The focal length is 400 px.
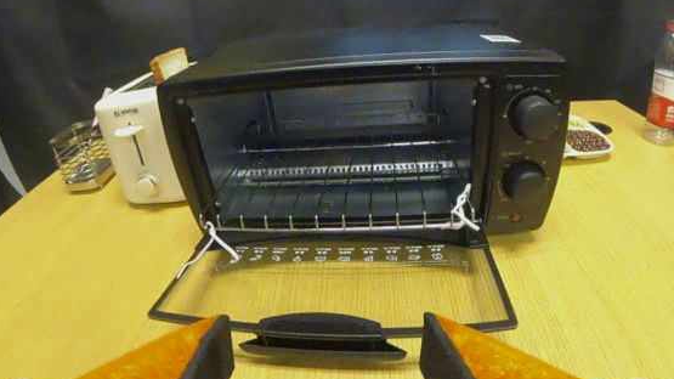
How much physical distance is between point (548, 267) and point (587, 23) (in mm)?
668

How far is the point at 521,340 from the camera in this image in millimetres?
247

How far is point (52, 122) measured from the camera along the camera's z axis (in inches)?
29.24

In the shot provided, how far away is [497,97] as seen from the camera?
27.1cm

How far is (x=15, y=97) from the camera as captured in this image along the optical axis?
694 millimetres

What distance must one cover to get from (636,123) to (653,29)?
353 millimetres

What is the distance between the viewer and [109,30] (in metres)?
0.677

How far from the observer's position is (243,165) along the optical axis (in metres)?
0.431

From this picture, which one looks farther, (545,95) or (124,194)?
(124,194)

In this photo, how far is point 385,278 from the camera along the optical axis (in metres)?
0.322

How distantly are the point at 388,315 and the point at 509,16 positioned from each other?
0.683 m

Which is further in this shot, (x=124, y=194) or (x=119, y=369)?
(x=124, y=194)

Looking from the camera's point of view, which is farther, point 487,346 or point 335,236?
point 335,236

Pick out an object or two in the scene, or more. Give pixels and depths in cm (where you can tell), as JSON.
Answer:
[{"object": "small wire basket", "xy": [80, 152]}, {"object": "white pop-up toaster", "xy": [136, 142], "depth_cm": 42.9}, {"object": "black toaster oven", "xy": [385, 129], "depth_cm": 49.0}, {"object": "plastic bottle", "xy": [668, 81], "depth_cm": 41.2}, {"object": "wire rack", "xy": [343, 185]}]

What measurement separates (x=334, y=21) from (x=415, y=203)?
1.646ft

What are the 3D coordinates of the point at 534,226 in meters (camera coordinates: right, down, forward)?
(0.182, 0.041, 0.335)

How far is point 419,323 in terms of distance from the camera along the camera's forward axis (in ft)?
0.901

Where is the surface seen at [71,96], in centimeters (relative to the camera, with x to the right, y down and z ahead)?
(-61.0, -23.6, 74.3)
